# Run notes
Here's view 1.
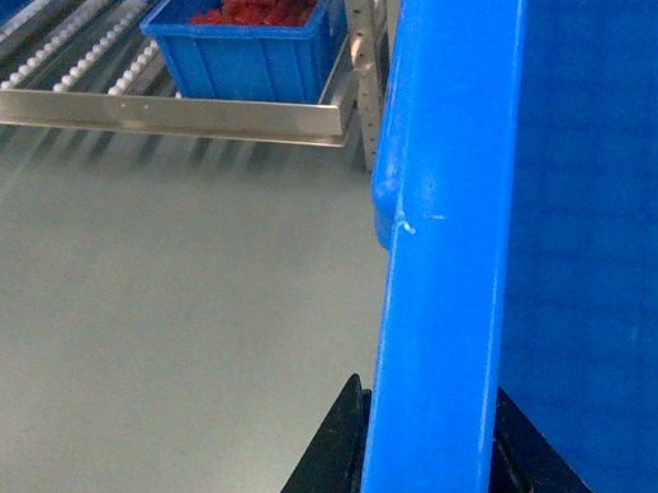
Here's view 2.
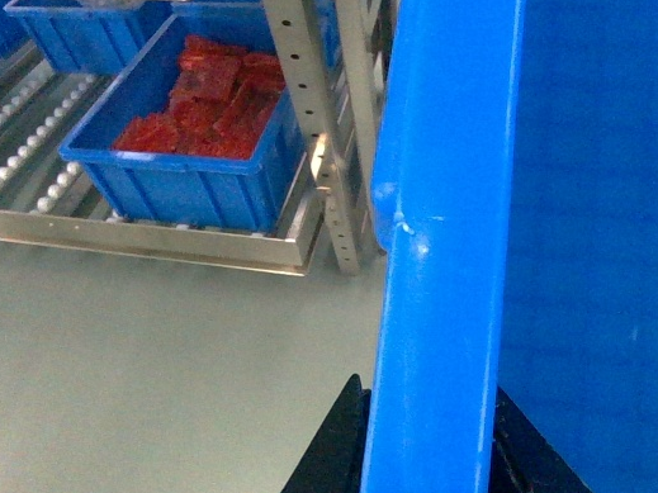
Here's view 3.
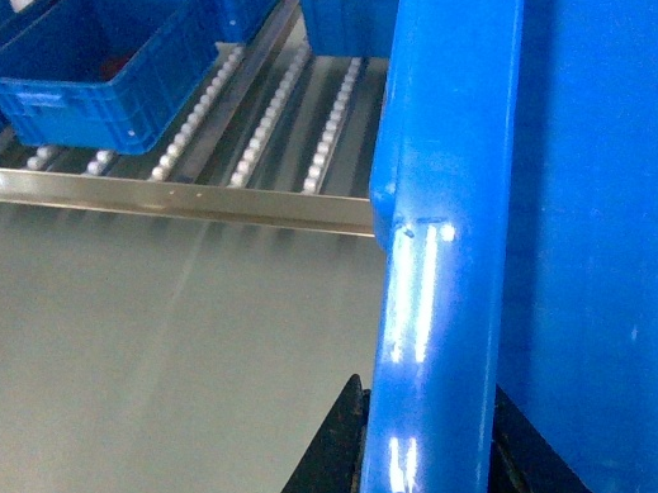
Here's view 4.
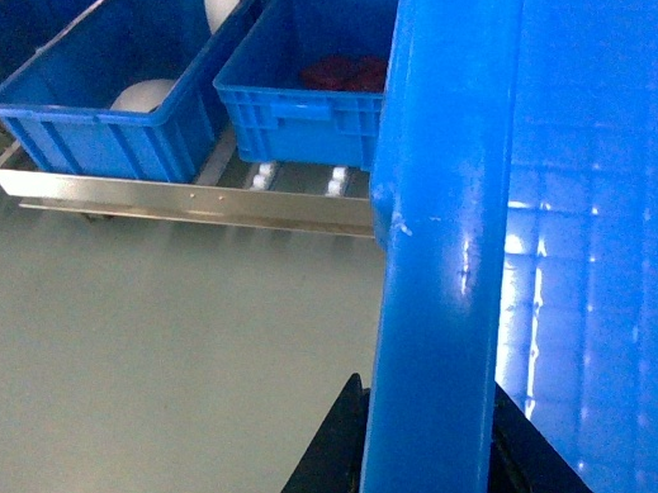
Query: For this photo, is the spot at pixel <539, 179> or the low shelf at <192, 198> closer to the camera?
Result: spot at pixel <539, 179>
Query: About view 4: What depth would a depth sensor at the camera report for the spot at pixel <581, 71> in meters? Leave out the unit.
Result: 0.238
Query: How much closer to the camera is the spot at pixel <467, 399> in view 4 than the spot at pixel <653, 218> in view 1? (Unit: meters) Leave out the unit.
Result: 0.143
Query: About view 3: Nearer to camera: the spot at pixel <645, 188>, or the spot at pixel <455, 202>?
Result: spot at pixel <455, 202>
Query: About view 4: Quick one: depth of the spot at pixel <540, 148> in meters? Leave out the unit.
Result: 0.230
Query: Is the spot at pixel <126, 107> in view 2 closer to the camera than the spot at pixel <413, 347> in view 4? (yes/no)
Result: No
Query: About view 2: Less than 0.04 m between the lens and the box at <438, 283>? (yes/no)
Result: No
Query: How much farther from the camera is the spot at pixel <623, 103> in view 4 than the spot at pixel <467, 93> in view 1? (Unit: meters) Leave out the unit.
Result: 0.155
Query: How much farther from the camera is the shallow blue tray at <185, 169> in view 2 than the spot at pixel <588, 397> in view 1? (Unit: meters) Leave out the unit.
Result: 0.715
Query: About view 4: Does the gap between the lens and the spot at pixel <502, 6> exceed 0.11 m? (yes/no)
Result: No
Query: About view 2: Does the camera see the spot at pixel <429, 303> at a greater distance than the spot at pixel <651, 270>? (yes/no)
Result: No
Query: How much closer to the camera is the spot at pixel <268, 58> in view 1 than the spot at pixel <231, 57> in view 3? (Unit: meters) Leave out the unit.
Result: 0.184
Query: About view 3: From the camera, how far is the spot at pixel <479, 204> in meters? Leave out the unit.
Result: 0.071
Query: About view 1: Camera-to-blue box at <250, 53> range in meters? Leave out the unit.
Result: 1.104
